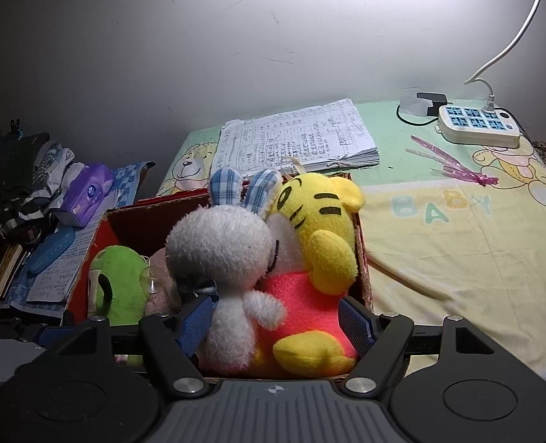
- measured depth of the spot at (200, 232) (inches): 7.4
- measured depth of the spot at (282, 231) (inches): 8.7
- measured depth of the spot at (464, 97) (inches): 21.0
